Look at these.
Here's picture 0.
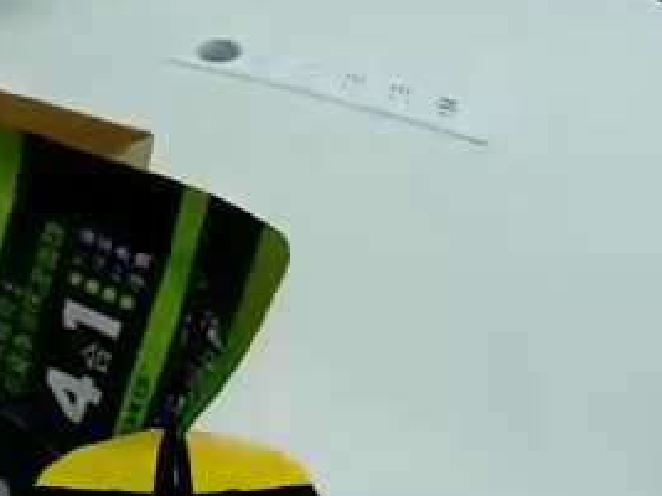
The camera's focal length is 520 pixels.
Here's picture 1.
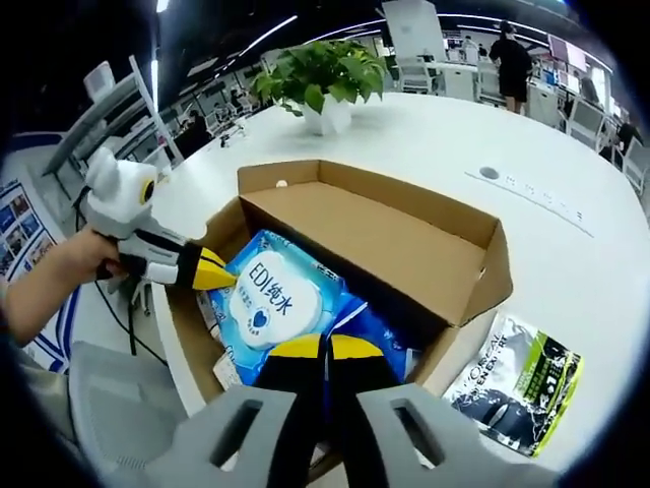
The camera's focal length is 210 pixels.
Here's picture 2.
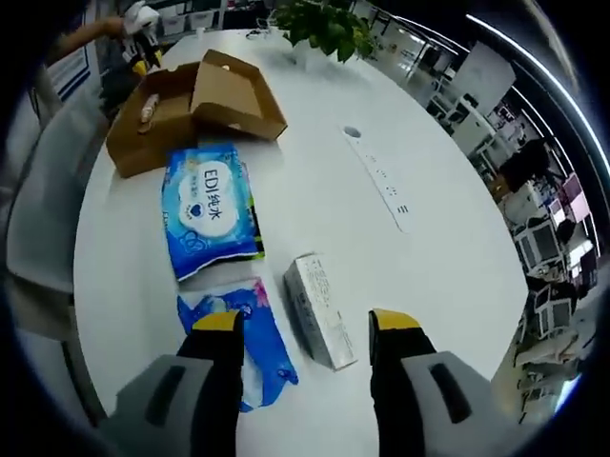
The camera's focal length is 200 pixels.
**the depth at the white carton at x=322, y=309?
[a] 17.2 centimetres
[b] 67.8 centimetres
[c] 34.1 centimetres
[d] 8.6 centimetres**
a

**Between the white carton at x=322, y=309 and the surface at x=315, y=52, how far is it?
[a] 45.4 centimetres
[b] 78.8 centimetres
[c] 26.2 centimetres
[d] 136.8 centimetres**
b

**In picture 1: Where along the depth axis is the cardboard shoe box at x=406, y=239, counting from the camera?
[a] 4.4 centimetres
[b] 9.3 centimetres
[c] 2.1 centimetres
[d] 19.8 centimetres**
d

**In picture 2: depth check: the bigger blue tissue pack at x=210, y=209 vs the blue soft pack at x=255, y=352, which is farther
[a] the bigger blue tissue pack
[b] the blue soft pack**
a

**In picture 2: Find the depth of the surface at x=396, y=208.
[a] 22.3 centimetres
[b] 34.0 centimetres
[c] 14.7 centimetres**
b

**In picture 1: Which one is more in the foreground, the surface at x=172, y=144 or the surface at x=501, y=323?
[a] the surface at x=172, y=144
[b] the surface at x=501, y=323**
b

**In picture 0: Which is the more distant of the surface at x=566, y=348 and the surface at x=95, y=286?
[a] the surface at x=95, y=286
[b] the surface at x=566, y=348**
b

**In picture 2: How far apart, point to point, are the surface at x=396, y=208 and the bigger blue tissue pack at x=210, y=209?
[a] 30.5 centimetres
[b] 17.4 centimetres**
a

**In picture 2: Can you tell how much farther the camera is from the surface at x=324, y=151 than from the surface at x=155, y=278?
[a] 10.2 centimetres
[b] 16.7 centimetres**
b

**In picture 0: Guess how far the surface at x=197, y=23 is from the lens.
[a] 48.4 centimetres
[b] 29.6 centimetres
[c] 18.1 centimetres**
a

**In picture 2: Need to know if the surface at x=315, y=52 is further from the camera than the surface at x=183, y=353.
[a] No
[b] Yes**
b

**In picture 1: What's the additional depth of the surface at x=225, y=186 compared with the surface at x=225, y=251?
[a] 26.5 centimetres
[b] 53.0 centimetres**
a

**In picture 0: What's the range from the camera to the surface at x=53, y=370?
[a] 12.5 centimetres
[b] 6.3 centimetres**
a

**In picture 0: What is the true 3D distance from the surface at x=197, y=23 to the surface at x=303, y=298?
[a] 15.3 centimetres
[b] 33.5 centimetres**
b

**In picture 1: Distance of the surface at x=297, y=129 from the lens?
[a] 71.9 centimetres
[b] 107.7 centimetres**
a

